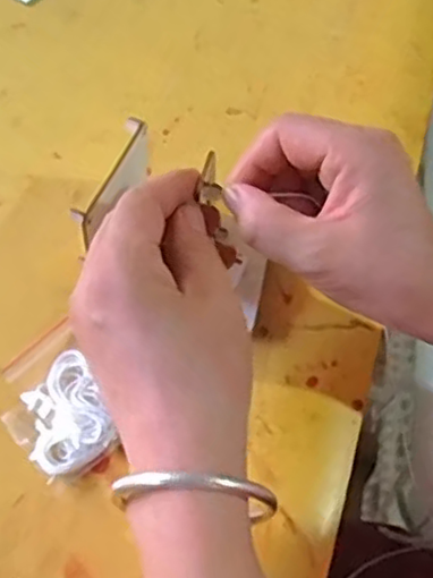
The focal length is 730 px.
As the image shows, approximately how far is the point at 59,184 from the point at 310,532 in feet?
0.88

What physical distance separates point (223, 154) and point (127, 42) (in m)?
0.13

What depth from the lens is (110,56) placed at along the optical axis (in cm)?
53.9

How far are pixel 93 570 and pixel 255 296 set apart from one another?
6.51 inches

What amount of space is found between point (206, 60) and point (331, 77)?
0.303 feet

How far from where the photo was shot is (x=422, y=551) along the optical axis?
51.7 centimetres

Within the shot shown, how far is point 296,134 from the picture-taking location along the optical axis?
33.2 cm

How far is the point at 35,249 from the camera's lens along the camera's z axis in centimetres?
46.9

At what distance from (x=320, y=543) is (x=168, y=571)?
123mm

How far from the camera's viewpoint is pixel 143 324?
29.6cm

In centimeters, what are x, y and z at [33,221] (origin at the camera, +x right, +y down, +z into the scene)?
(-11.9, -4.5, 47.8)

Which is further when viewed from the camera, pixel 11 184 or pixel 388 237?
pixel 11 184

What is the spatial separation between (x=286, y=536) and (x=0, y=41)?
41.0 cm

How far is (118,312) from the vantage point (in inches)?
11.76

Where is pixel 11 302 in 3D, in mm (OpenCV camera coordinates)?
(-125, 7, 454)

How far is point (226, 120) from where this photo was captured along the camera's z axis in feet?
1.66

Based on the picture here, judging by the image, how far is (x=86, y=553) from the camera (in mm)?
387

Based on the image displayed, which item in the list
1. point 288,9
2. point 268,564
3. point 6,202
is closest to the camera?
point 268,564

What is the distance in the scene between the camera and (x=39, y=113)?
51.7 cm

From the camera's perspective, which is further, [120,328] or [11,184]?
[11,184]

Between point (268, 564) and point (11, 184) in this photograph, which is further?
point (11, 184)

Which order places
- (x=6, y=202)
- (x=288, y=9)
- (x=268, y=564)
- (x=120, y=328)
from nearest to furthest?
(x=120, y=328) < (x=268, y=564) < (x=6, y=202) < (x=288, y=9)

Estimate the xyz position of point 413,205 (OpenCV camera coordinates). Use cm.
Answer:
(8.7, -3.7, 32.2)
